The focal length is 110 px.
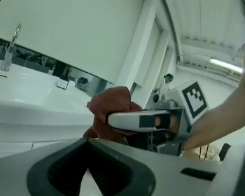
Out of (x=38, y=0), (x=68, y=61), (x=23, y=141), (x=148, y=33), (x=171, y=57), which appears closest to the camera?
(x=23, y=141)

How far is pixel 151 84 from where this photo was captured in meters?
2.329

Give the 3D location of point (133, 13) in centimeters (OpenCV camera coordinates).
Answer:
(24.1, -120.2, 131.8)

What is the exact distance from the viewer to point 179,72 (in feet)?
12.698

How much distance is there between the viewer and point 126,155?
8.1 centimetres

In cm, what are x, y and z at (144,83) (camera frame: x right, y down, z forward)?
(46.7, -30.4, 238.0)

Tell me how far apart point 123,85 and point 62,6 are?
45.30 inches

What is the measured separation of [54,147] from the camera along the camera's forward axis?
0.074 m

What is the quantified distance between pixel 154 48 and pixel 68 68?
2.006 metres

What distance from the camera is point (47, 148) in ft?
0.226

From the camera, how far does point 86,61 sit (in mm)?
984

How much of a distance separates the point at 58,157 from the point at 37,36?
0.878 meters

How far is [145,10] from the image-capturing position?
141.6 cm

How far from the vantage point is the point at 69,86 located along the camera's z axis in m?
0.701

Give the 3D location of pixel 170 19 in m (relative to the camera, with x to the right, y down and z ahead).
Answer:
(1.191, -1.672, 2.075)

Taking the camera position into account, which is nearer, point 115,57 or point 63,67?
point 63,67

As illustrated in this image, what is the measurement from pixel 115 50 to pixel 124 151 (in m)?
1.355

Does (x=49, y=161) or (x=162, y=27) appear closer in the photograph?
(x=49, y=161)

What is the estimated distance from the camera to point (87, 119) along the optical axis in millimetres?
364

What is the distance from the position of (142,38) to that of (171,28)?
1485mm

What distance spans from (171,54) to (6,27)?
137.29 inches

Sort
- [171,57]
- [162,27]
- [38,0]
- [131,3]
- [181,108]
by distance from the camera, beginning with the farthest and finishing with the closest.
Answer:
[171,57], [162,27], [131,3], [38,0], [181,108]

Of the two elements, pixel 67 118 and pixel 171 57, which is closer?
pixel 67 118
